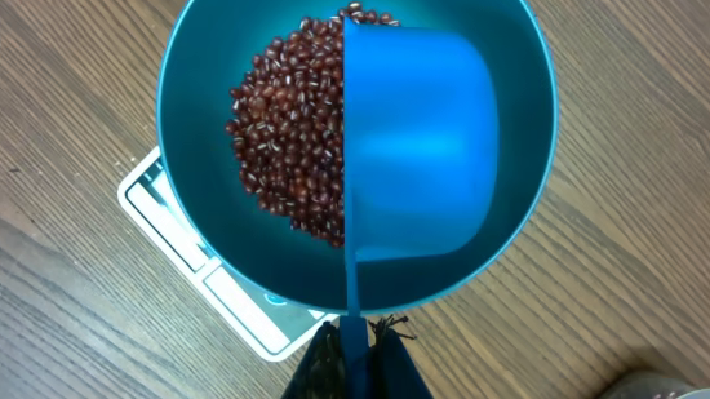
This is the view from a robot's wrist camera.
camera-to-point at [633, 34] distance ... 267 mm
nearest to cam (the point at [53, 62]|the point at [505, 20]) ... The point at [505, 20]
front-most of the point at [84, 150], the point at [292, 119] ... The point at [292, 119]
